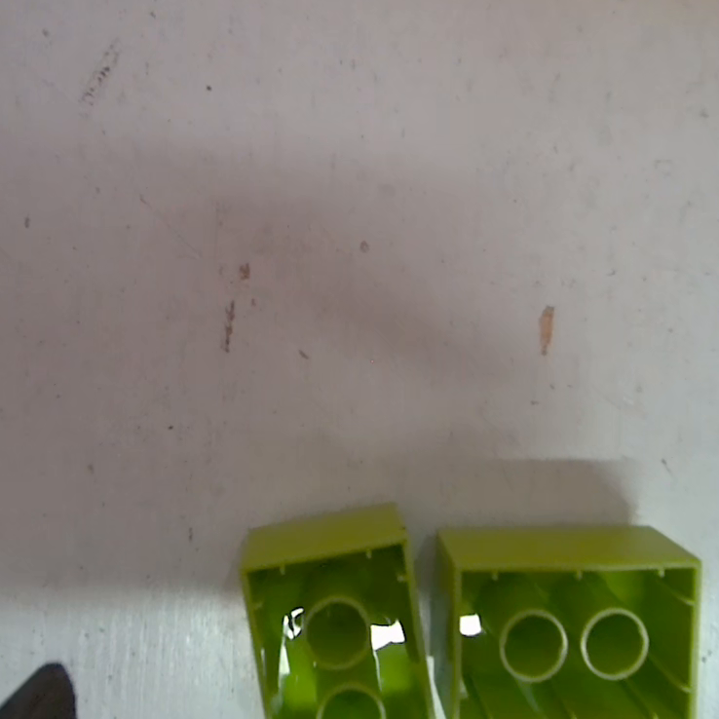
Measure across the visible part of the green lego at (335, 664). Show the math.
True size: about 3.1 cm
Edges: (259, 677), (424, 650)
Size in the image = sqrt((424 - 259)^2 + (677 - 650)^2) = 167 px
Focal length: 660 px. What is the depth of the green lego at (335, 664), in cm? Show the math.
Depth = focal length * true size / size in the image = 660 * 3.1 / 167 = 12.3 cm
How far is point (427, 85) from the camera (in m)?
0.14
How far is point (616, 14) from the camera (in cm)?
13.9
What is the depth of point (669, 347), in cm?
14.4
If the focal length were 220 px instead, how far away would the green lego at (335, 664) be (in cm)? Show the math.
Depth = focal length * true size / size in the image = 220 * 3.1 / 167 = 4.1 cm
